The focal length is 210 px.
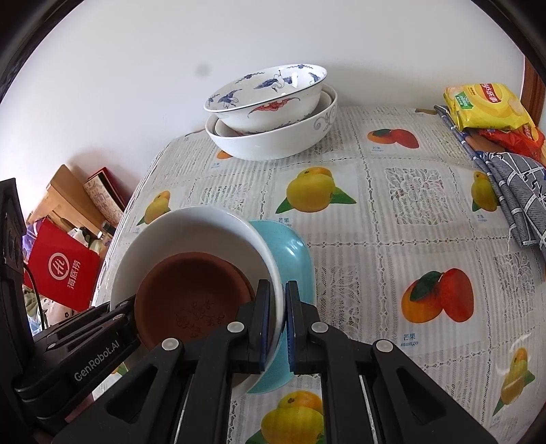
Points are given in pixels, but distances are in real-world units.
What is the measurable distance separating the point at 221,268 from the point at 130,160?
1.976 feet

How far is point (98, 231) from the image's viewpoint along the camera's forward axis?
523 mm

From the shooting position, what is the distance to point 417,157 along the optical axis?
0.755 feet

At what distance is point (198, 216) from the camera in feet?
0.435

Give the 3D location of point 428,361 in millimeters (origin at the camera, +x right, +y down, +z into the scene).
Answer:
(127, 109, 118)

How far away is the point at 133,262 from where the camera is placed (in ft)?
0.418

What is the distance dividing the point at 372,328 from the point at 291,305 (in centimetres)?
10.4

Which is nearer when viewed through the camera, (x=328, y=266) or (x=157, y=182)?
(x=328, y=266)

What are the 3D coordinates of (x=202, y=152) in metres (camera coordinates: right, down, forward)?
(-0.138, -0.148, 0.353)

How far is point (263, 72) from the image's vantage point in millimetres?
289

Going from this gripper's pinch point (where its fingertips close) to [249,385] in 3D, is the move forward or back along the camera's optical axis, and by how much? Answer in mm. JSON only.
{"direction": "back", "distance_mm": 50}

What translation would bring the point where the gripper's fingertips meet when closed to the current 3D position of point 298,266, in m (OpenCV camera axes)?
(0.014, -0.011, 0.025)

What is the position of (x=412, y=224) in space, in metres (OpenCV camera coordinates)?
(0.141, -0.009, 0.187)

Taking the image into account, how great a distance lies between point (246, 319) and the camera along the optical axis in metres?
0.086

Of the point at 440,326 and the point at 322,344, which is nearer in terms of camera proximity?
the point at 322,344

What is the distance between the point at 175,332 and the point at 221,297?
3.8 cm

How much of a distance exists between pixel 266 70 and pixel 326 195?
0.259 metres

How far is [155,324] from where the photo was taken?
0.105 meters

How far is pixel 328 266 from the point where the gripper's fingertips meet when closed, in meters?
0.076

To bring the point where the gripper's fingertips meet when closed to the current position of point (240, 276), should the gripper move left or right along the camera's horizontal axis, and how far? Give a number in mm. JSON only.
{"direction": "left", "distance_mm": 22}

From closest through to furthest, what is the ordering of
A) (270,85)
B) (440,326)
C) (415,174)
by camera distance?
(440,326), (415,174), (270,85)

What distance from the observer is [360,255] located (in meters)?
0.186

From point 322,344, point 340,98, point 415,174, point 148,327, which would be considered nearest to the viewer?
point 322,344

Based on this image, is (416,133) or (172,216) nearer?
(172,216)

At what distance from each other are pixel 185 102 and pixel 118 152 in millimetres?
302

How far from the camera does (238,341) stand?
73 millimetres

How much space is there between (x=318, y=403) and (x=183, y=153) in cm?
45.7
